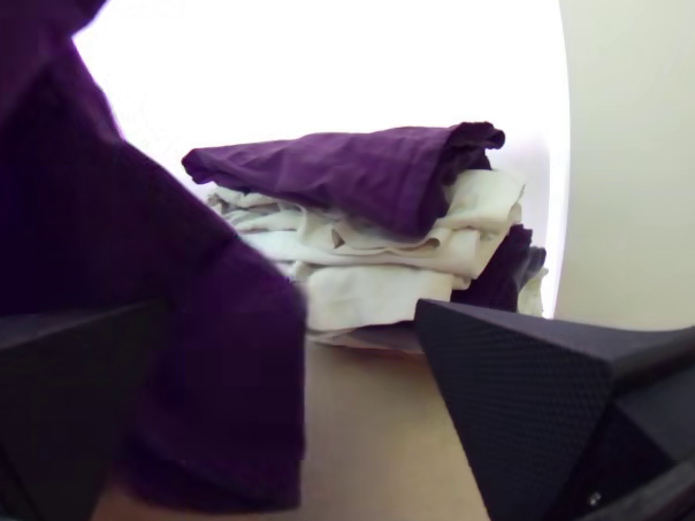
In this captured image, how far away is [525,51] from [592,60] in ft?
0.44

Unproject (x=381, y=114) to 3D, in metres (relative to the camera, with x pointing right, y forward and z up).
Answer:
(0.059, 0.613, 0.236)

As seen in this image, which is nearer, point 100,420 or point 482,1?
point 100,420

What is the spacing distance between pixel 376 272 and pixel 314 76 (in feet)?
1.35

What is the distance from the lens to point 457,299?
285 mm

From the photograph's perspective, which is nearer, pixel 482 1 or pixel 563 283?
pixel 482 1

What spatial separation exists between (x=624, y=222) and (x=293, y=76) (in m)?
0.62

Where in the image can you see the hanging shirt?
(205, 324)

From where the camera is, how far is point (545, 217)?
2.422 feet

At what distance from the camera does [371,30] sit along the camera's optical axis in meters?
0.56

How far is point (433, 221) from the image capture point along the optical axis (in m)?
0.27

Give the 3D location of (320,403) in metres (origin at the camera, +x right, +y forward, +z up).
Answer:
(-0.019, 0.296, -0.112)

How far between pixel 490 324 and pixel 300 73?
589 millimetres

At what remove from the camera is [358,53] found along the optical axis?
570 mm

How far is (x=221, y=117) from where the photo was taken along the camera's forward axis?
22.62 inches

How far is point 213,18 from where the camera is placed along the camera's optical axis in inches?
20.14

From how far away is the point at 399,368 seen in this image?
335 millimetres

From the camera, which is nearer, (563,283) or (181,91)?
(181,91)
